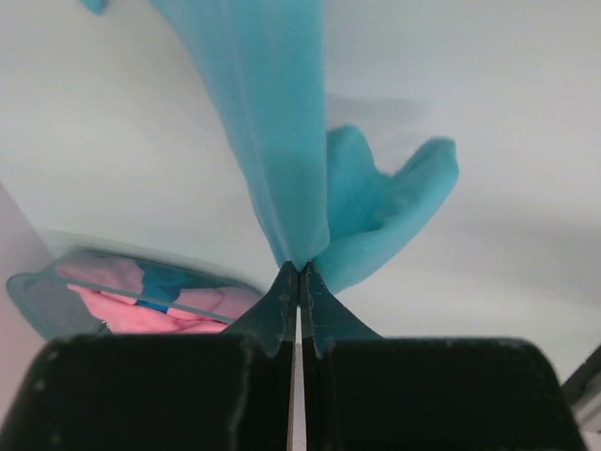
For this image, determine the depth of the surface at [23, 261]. Around 19 in
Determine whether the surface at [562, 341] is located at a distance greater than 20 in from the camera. No
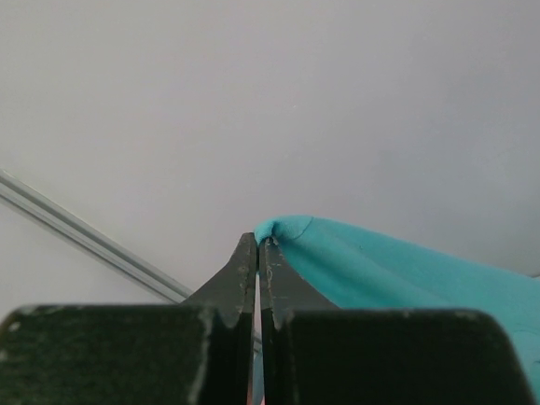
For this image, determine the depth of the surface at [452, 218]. Around 20 in
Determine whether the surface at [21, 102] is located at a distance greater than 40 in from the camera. No
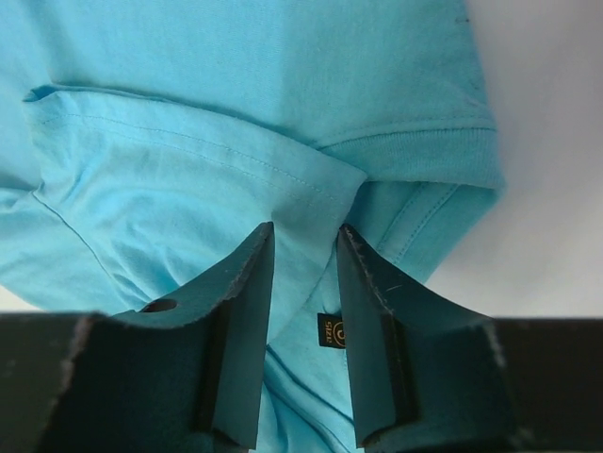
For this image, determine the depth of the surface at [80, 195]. Around 8 in
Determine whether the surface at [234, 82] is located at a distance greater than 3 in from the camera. Yes
